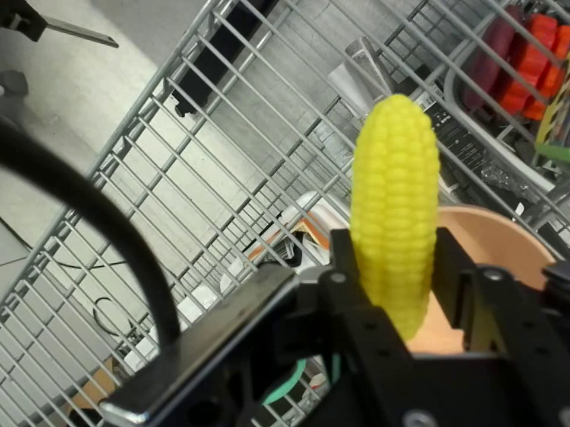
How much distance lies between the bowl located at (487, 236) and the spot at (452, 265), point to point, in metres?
Around 0.124 metres.
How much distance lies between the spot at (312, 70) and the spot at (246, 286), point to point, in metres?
Around 0.965 metres.
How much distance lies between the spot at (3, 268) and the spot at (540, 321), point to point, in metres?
Around 1.496 metres.
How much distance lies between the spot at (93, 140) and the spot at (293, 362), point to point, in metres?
Around 1.272 metres.
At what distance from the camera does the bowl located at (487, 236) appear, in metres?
It's about 0.245 metres away.
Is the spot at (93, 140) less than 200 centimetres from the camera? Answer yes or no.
Yes
